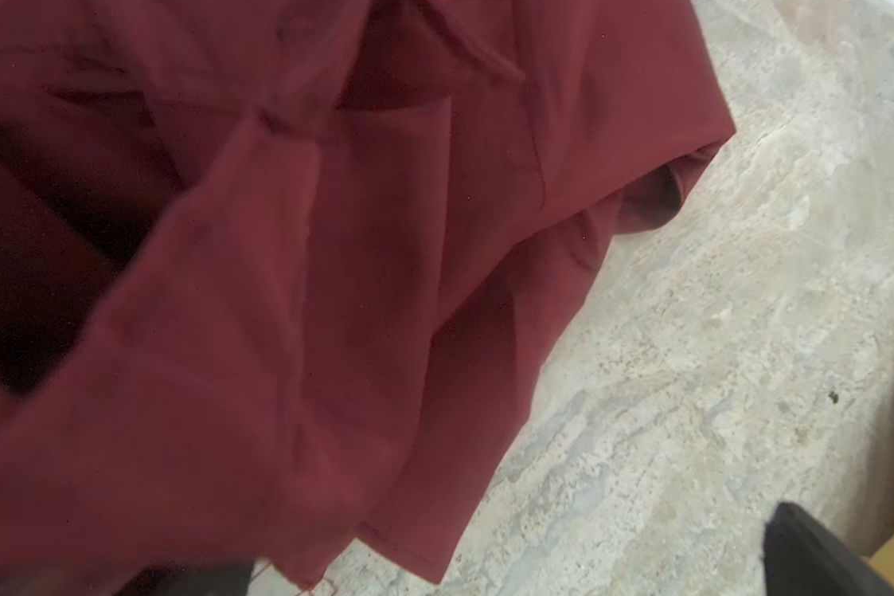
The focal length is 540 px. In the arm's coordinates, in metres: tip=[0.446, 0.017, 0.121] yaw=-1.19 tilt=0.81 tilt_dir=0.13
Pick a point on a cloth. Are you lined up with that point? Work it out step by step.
Cloth: at (102, 72)
Going straight down, the gripper lands at: (438, 479)
Error right in the image ≈ -0.094 m
Error up in the image ≈ 0.096 m
Image right, in the arm's axes = (cos(yaw), sin(yaw)) = (cos(-1.19), sin(-1.19)) = (0.372, -0.928)
Image up, in the arm's axes = (-sin(yaw), cos(yaw)) = (0.928, 0.372)
Move = error right × image right + error up × image up = -0.094 × (0.372, -0.928) + 0.096 × (0.928, 0.372) = (0.054, 0.123) m
Target = tip + move = (0.446, 0.017) + (0.054, 0.123) = (0.500, 0.140) m
Distance to move = √(0.054² + 0.123²) = 0.134 m
Lined up (within 0.02 m)? 0.134 ≥ 0.02, so no
